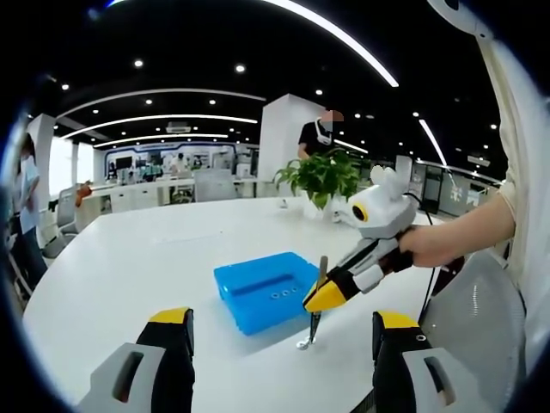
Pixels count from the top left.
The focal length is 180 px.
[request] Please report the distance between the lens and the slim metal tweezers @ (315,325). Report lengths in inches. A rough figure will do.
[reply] 8 in
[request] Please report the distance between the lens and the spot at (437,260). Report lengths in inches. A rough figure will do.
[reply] 7 in
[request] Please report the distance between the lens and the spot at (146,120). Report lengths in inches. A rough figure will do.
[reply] 132 in
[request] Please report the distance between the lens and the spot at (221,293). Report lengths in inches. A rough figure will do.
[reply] 10 in
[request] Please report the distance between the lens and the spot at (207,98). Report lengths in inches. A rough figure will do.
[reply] 125 in
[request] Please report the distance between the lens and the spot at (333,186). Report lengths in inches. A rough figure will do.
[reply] 29 in
